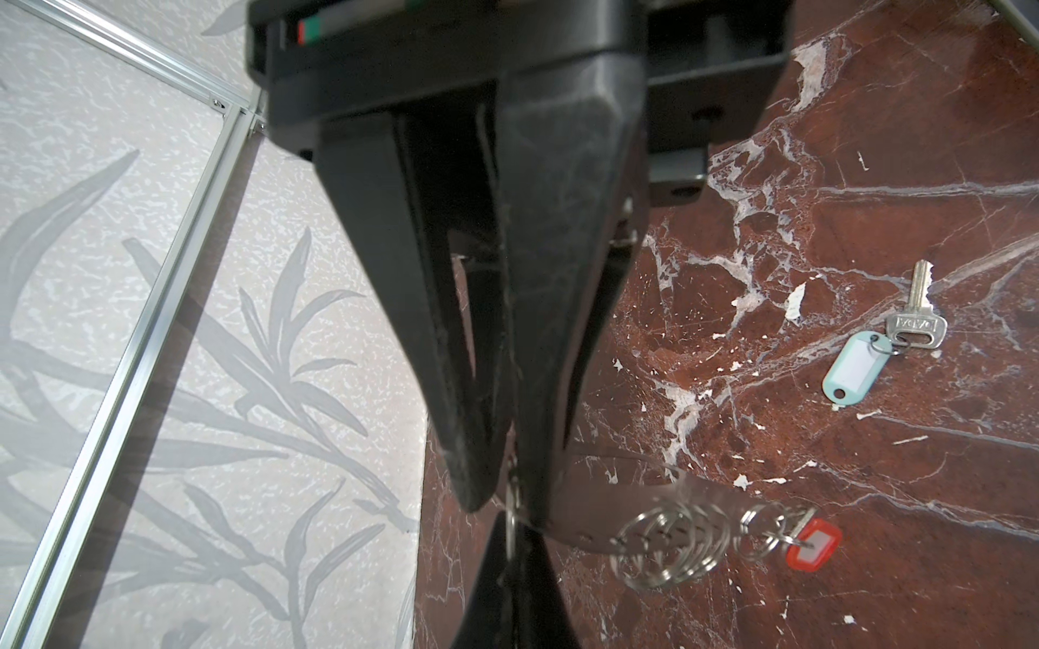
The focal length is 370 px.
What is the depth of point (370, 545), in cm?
56.3
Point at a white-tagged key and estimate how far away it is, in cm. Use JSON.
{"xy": [911, 325], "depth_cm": 22.6}
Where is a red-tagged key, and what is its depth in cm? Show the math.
Location: (820, 535)
Endpoints: (798, 570), (829, 522)
Apparent span = √((829 − 798)² + (570 − 522)²) = 57 px
Real span ≈ 3.5 cm
Depth = focal length × real span / apparent span = 370 × 3.5 / 57 = 22.7 cm
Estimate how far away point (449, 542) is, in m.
0.515
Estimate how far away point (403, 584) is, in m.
0.575
